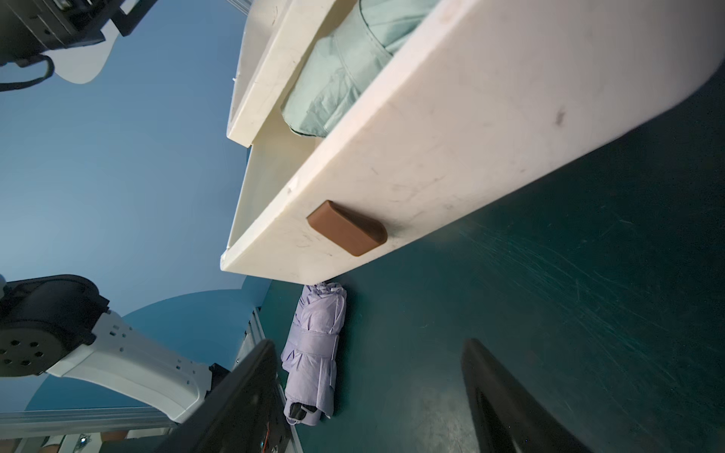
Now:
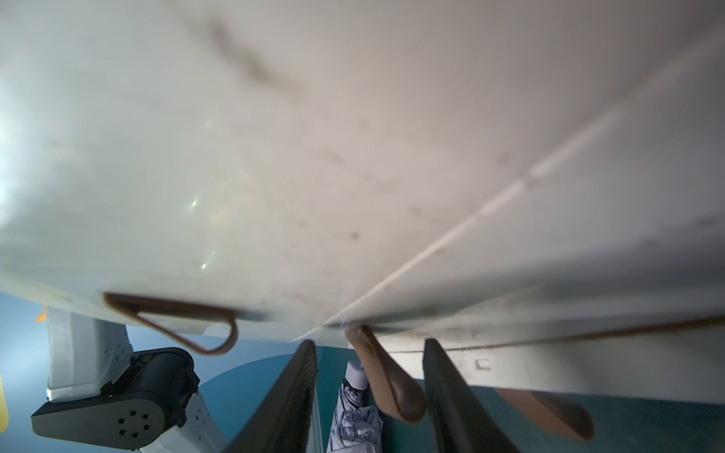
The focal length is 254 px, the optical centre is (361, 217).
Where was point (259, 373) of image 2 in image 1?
[199, 308]
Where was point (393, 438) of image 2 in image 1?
[355, 298]
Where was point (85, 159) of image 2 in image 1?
out of view
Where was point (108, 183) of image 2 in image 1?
out of view
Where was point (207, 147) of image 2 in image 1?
out of view
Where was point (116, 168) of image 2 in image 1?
out of view
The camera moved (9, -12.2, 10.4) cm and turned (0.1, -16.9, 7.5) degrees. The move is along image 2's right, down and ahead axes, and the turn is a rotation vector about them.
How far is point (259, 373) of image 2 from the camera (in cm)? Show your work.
Same point in image 1: (199, 308)
Lens distortion: small, but non-square pixels can throw off triangulation
Estimated depth ≈ 71.4 cm
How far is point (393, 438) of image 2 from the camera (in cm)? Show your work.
Same point in image 1: (355, 298)
Lens distortion: small, but non-square pixels can throw off triangulation
Estimated depth ≈ 29.2 cm
